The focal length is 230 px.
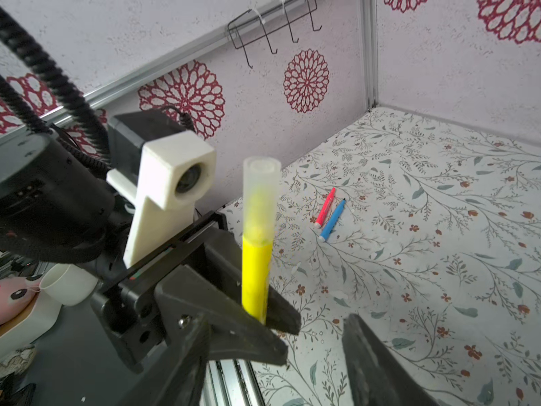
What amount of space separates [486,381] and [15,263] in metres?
1.367

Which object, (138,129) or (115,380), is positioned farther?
(115,380)

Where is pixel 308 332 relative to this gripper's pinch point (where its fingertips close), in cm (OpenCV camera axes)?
(6.3, 15.4, 28.9)

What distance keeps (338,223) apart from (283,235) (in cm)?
13.1

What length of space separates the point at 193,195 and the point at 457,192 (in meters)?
0.541

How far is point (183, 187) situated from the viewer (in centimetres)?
12.1

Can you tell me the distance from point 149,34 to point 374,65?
0.676m

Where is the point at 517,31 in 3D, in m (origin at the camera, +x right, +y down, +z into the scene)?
(0.496, -0.321, 0.430)

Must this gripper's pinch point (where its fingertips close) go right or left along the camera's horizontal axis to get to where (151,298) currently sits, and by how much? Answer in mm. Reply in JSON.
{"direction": "left", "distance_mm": 70}

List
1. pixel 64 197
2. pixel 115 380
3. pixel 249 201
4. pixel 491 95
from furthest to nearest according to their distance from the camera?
pixel 491 95, pixel 115 380, pixel 64 197, pixel 249 201

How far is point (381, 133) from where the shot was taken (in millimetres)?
666

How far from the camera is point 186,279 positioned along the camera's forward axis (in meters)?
0.136

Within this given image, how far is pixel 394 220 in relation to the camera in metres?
0.463

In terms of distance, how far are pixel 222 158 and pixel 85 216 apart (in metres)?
0.554

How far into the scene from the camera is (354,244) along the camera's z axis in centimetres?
45.8

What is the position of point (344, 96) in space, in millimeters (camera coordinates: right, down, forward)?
(262, -356, 789)

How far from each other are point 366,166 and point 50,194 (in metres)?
0.605

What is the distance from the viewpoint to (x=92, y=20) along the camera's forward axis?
44.7 cm

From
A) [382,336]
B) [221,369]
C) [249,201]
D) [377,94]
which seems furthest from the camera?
[377,94]

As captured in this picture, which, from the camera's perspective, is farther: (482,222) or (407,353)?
(482,222)

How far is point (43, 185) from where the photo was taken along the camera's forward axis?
5.70 inches

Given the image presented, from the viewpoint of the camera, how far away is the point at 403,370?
0.063 metres

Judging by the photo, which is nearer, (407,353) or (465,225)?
(407,353)

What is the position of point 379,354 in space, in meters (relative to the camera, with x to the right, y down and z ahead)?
(0.033, 0.044, 0.070)

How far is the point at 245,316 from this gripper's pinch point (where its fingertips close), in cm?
3.6

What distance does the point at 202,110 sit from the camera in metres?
0.612

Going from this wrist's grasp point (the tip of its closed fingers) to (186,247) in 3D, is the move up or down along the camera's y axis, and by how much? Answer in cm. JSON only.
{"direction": "up", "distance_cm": 2.0}
